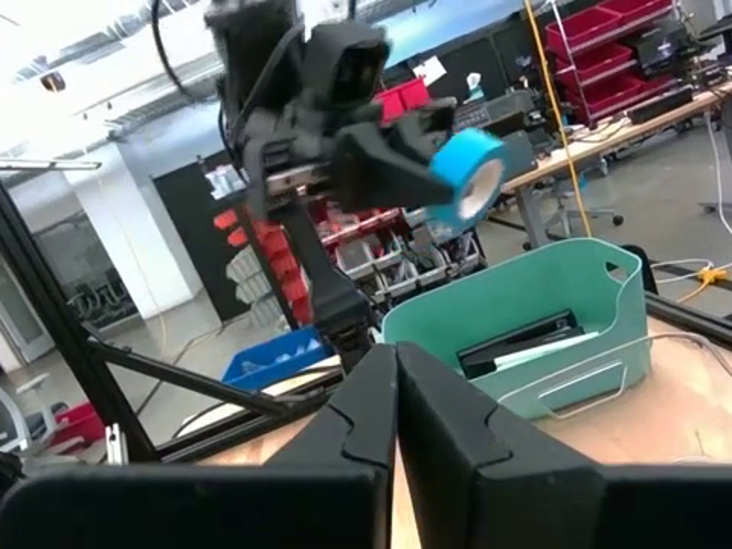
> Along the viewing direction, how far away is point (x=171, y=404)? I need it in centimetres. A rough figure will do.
325
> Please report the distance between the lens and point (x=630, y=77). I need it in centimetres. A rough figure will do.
381
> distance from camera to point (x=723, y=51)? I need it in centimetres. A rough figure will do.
268
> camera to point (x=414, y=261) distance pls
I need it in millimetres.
2450
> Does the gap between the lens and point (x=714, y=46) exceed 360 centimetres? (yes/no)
No
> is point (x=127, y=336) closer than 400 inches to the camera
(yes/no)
Yes
